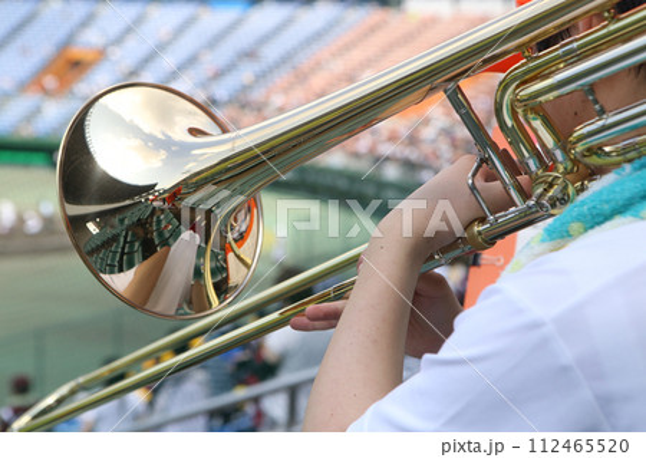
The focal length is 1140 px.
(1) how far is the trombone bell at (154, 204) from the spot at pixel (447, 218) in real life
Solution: about 270 mm
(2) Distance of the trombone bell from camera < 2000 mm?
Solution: yes
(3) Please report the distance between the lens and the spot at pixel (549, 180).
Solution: about 862 mm
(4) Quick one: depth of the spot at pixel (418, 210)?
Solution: about 837 mm
